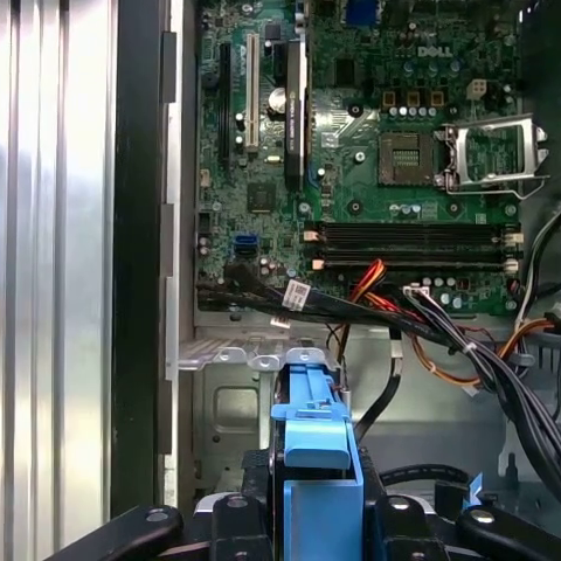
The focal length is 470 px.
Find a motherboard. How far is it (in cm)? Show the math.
Location: (334, 99)
Endpoints: (200, 157), (521, 157)
Apparent size = 521 - 200 = 321 px
Actual size: about 23.9 cm
Distance from the camera = focal length * actual size / apparent size = 470 * 23.9 / 321 = 35.0 cm
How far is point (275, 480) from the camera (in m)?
0.127
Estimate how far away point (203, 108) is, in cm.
35.5
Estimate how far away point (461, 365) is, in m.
0.362
